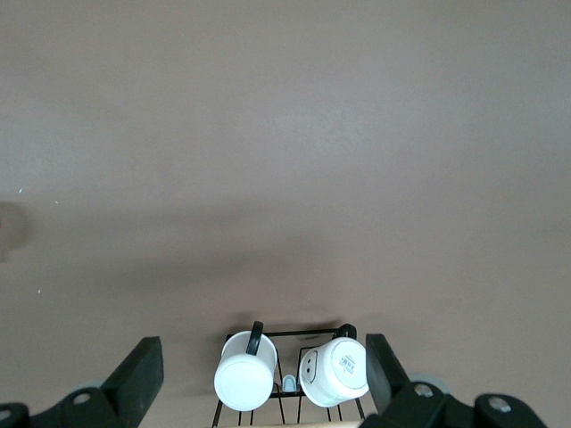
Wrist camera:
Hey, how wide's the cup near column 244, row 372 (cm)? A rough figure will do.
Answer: 8
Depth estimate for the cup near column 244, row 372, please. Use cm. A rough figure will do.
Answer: 50
